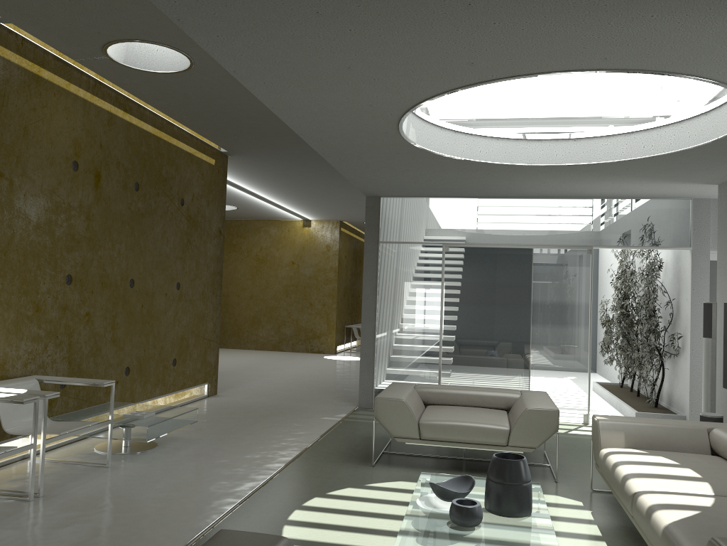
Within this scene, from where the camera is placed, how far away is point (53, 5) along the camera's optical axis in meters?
4.30

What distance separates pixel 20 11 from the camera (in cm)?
441

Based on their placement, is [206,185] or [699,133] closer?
[699,133]

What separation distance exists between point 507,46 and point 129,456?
428 centimetres

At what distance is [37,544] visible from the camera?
133 inches

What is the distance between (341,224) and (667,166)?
10.5m

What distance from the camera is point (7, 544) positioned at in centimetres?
335

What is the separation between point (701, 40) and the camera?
10.1 feet

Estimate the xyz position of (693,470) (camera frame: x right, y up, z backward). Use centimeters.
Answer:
(197, -117, -375)

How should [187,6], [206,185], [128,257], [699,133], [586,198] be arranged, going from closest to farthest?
[187,6] → [699,133] → [128,257] → [586,198] → [206,185]

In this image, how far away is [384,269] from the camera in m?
8.04

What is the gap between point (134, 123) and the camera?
6442mm

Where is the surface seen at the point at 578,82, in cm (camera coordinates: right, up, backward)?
(154, 136, -450)

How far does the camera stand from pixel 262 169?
965cm

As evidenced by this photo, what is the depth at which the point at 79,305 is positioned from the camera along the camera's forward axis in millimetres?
5657

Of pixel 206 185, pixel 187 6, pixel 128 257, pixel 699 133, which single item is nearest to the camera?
pixel 187 6

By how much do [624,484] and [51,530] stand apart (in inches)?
129

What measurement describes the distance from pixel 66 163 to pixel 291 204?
784 cm

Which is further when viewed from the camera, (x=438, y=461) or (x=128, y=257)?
(x=128, y=257)

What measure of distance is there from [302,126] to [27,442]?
11.1ft

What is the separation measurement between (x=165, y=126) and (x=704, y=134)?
5.37 meters

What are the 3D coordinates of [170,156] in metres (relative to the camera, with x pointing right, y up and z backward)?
(-2.21, 1.33, -7.18)

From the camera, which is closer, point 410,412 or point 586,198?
point 410,412
